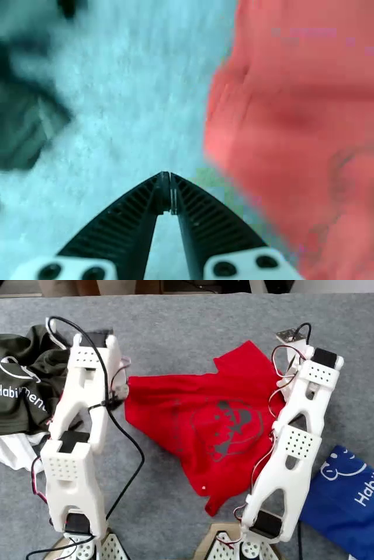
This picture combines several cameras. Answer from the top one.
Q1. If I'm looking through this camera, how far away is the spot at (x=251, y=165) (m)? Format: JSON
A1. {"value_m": 0.183}

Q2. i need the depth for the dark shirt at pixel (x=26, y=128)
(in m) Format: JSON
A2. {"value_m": 0.167}

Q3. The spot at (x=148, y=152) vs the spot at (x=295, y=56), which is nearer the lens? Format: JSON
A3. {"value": "spot at (x=295, y=56)"}

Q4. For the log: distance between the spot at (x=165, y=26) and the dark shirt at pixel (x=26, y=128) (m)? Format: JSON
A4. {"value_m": 0.106}

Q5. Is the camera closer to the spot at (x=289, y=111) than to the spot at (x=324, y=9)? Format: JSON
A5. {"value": false}

